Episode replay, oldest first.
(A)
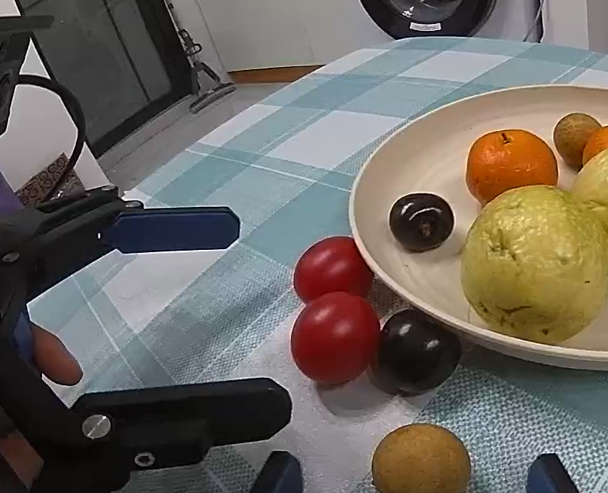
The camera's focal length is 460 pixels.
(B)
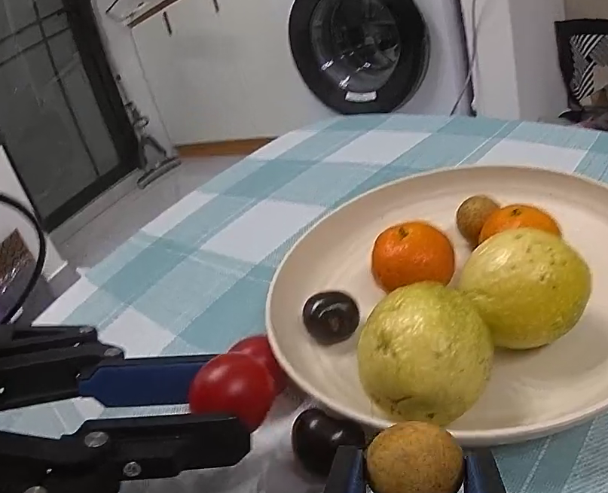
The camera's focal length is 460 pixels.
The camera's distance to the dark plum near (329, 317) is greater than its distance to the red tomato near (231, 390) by 5.8 cm.
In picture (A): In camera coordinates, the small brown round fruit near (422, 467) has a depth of 10.0 cm.
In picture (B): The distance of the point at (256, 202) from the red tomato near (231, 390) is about 26.6 cm.
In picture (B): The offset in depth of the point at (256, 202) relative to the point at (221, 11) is -112.4 cm.
